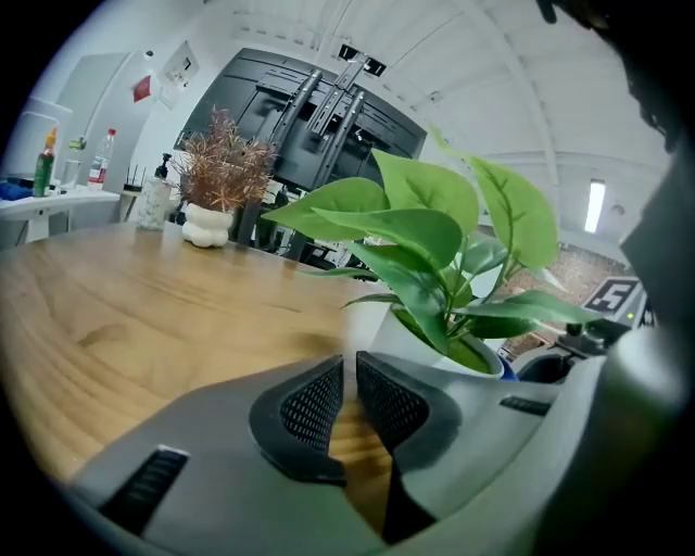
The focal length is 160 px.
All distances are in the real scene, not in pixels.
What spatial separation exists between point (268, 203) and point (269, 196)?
0.072 meters

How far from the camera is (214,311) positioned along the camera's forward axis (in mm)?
143

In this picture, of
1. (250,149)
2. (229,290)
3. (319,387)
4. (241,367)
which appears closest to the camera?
(319,387)

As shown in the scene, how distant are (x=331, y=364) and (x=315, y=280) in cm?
29.8

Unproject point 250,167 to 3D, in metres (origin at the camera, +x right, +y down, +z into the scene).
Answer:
(-0.197, -0.219, 0.264)

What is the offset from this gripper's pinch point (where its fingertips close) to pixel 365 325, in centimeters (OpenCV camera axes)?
(2.0, 2.7, 15.2)

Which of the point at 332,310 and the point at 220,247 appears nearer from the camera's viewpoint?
the point at 332,310

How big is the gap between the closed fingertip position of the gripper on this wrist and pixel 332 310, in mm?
164

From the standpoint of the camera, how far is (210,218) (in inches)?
10.29

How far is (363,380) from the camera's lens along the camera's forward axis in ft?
0.314

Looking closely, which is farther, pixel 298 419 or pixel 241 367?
pixel 241 367

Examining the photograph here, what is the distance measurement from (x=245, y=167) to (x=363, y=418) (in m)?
0.419

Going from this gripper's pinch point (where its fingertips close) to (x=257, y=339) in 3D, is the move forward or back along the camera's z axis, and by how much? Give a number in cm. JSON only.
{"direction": "forward", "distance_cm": 2.9}

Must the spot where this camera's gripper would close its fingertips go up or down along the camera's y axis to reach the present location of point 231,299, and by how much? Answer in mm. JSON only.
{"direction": "up", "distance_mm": 25}

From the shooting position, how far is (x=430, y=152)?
2.214 metres

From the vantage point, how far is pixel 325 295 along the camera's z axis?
12.41 inches

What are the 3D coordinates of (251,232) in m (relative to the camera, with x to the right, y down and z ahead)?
(-0.365, -0.164, 0.552)

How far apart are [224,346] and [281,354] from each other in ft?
0.166

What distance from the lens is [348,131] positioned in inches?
20.39

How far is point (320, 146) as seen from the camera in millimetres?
579

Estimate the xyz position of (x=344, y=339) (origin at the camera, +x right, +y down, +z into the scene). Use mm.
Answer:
(-5, 80, 201)

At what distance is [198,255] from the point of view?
0.233 m

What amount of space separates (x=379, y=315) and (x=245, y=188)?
38.9 centimetres

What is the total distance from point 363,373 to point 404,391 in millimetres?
37

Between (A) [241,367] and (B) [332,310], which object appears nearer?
(A) [241,367]

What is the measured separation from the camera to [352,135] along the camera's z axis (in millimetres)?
609

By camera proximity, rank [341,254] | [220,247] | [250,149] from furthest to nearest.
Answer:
[341,254] > [220,247] > [250,149]
